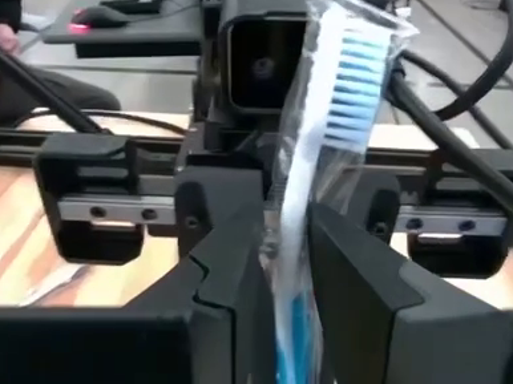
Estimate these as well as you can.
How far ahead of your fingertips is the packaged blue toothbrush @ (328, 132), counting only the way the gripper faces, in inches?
0.5
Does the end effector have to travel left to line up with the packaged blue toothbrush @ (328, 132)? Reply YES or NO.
NO
